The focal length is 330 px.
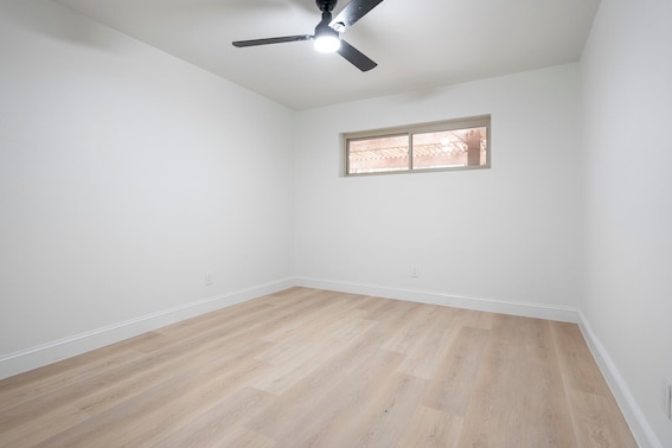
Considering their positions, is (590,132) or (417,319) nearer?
(590,132)

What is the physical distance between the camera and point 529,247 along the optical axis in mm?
3303

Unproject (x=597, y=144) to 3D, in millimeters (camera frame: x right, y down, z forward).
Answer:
(1832, -566, 2371)

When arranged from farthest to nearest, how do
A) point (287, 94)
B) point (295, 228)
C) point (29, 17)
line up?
point (295, 228) → point (287, 94) → point (29, 17)

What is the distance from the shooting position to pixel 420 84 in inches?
141

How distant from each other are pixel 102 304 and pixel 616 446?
3124 mm

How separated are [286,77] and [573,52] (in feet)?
8.60

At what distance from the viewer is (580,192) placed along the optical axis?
3094 millimetres

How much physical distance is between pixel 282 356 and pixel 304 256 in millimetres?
2288

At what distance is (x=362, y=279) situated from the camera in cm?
416

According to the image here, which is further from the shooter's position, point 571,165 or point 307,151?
point 307,151

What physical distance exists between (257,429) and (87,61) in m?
2.69

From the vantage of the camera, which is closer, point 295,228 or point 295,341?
point 295,341

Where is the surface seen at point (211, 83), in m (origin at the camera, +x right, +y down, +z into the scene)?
(-1.29, -1.45, 3.27)

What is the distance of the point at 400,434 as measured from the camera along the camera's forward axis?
1.53 meters

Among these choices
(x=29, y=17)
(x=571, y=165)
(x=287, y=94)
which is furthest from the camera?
(x=287, y=94)

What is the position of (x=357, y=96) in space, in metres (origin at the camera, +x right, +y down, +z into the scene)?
(0.25, -1.56, 3.97)

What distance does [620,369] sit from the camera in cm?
185

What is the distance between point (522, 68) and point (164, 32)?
127 inches

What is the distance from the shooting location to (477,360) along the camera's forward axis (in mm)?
2307

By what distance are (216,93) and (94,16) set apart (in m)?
1.20

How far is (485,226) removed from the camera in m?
3.48

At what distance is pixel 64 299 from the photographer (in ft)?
7.20
